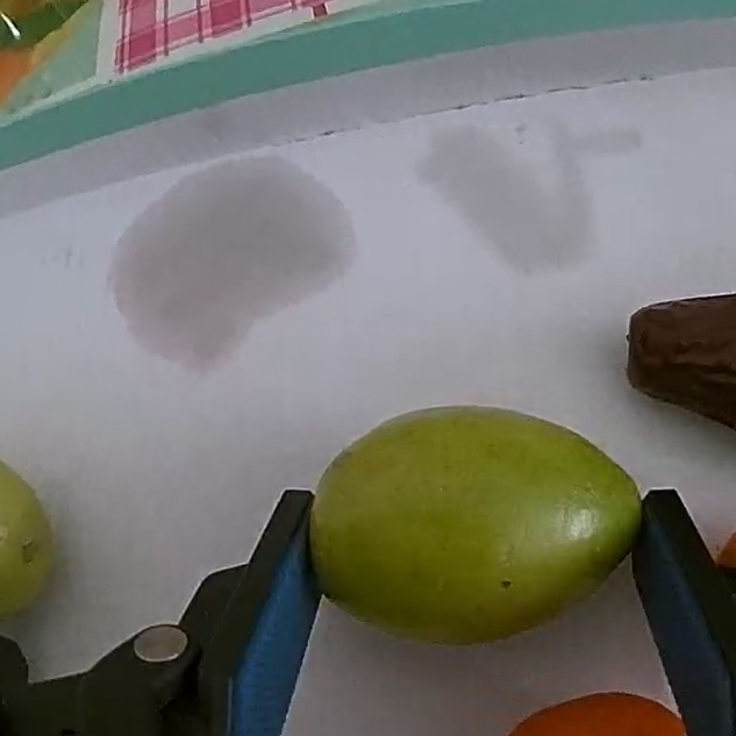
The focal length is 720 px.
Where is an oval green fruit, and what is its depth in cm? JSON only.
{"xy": [474, 523], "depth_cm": 9.7}
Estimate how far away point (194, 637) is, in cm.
7.8
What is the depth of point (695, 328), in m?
0.122
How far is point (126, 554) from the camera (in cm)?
13.2
